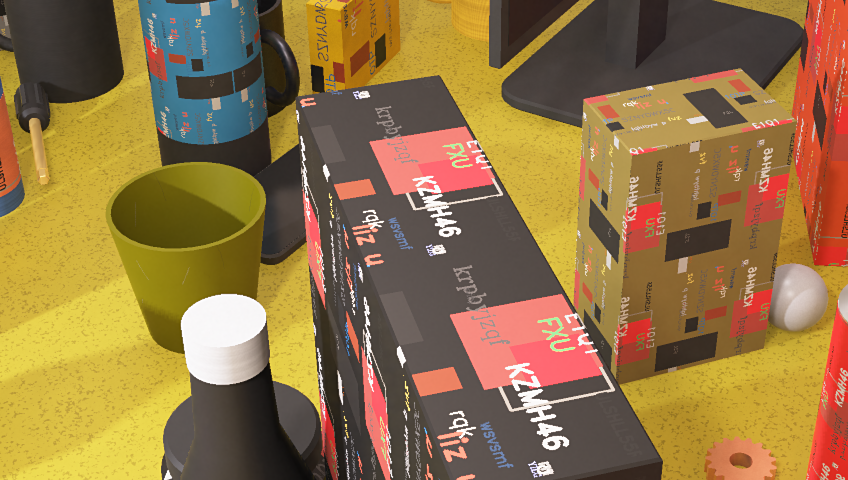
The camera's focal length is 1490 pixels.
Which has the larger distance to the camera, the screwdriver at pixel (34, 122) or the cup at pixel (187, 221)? the screwdriver
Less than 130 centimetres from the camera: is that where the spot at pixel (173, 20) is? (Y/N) Y
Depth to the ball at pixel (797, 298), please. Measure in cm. 85.3 centimetres
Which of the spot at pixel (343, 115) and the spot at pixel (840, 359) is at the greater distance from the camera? the spot at pixel (840, 359)
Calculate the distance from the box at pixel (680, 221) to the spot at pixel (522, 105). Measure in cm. 31.7 centimetres
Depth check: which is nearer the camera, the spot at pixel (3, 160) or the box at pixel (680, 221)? the box at pixel (680, 221)
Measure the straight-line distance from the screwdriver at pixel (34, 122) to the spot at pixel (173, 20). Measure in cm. 18.2 centimetres
